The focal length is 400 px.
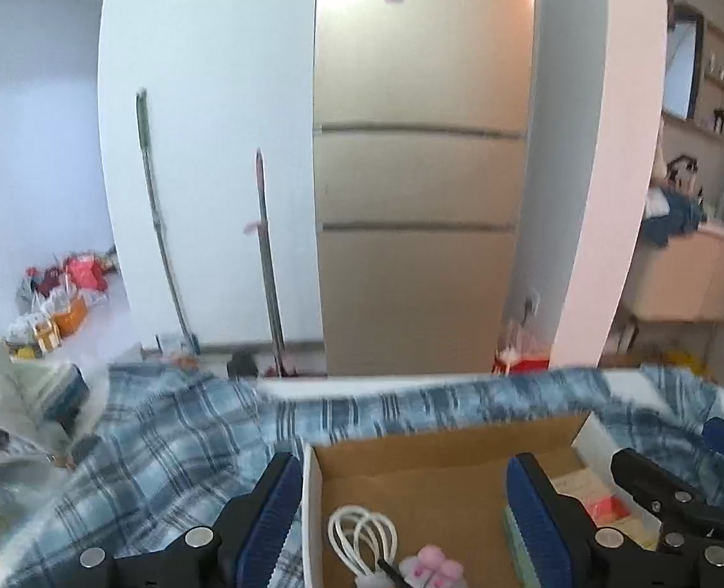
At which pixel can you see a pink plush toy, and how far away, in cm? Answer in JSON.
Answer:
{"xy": [431, 571], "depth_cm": 18.1}

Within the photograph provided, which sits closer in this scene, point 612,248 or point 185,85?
point 612,248

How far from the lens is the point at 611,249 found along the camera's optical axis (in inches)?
42.94

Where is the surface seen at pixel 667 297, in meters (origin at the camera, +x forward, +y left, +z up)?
(1.159, -1.127, 0.034)

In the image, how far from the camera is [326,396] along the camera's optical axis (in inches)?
14.99

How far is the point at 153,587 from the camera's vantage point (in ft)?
0.191

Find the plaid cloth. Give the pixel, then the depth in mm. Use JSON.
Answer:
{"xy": [148, 468], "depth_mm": 262}

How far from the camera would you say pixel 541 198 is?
132.4 cm

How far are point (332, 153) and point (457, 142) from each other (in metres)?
0.296

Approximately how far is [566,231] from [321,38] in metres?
0.934

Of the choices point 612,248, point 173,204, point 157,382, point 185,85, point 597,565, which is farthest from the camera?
point 173,204

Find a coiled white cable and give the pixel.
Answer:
(361, 533)

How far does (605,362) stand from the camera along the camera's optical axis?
1609mm

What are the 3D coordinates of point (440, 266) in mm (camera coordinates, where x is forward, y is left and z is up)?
(1025, -205, 75)

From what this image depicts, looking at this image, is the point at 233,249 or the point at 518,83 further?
the point at 233,249

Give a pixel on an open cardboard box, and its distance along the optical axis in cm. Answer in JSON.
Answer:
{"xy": [444, 443], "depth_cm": 28.3}

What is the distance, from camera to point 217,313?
164.3 centimetres

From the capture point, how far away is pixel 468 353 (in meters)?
1.155

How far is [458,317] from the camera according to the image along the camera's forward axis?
3.595ft

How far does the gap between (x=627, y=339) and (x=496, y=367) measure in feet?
3.208

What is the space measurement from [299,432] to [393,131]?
2.486 feet
